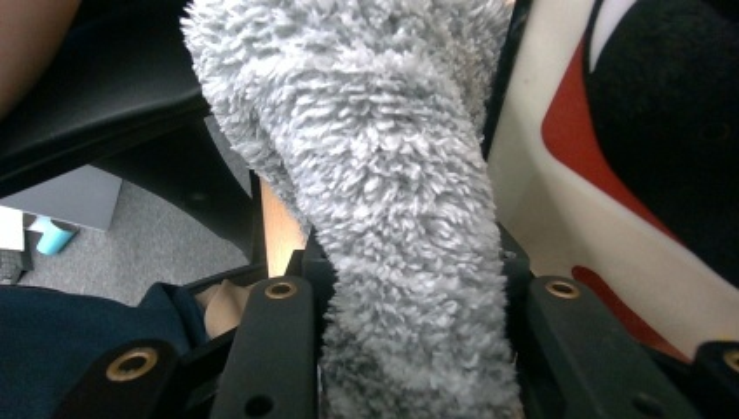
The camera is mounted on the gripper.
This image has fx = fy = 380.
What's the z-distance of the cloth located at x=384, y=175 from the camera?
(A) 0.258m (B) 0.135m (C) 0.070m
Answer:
C
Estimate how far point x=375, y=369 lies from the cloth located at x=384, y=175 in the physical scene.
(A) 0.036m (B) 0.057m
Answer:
A
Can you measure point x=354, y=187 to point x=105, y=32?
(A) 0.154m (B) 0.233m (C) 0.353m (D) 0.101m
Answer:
B
